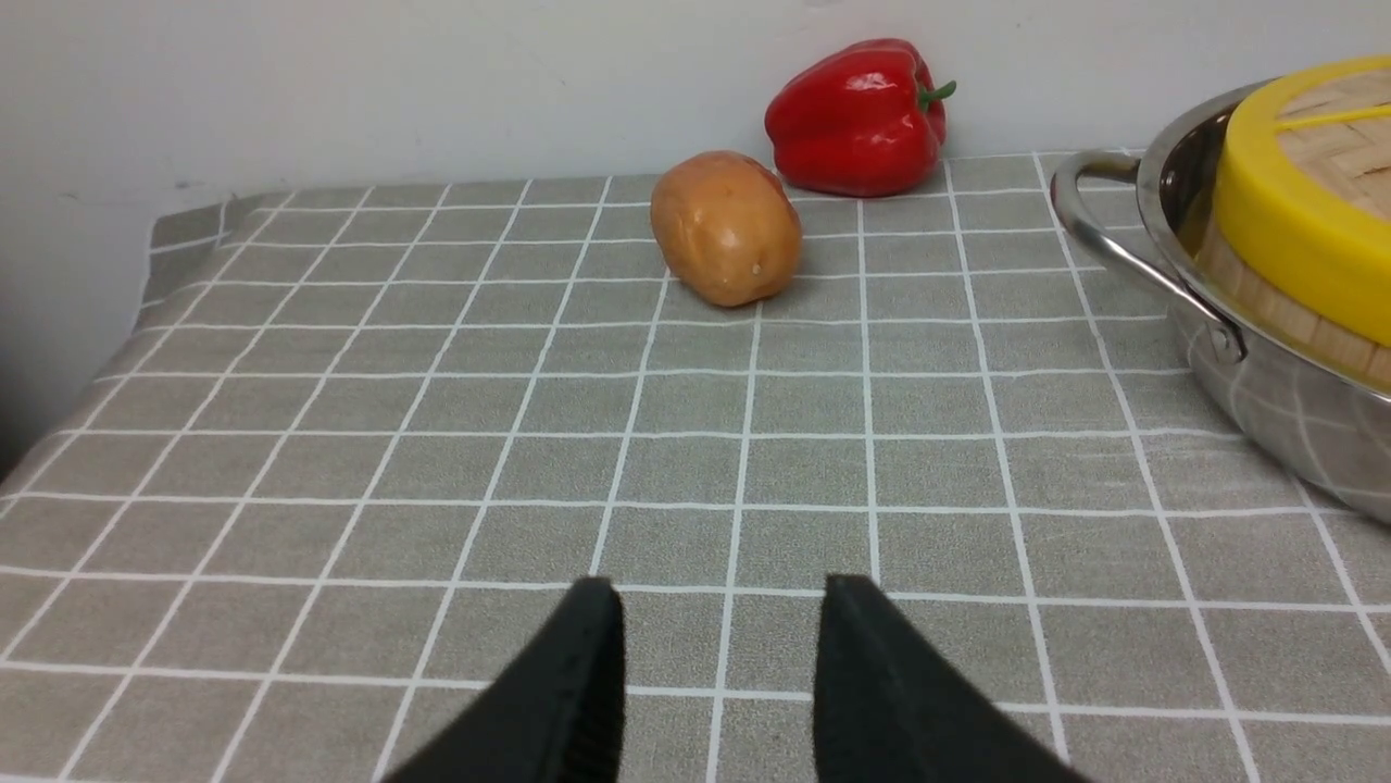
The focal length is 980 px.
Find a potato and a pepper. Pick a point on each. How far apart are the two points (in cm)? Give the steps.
Potato: at (726, 224), depth ~ 41.2 cm
Pepper: at (856, 112), depth ~ 48.1 cm
Gap across the image ~ 9.4 cm
Depth gap = 48.1 - 41.2 = 6.9 cm
Distance = sqrt(gap across the image**2 + depth gap**2) = sqrt(9.4**2 + 6.9**2) = 11.7 cm
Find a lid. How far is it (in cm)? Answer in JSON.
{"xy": [1301, 191], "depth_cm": 29.2}
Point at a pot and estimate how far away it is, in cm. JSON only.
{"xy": [1311, 411], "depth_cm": 29.0}
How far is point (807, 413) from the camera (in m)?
0.38
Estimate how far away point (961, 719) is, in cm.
8.3
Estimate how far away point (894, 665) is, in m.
0.09
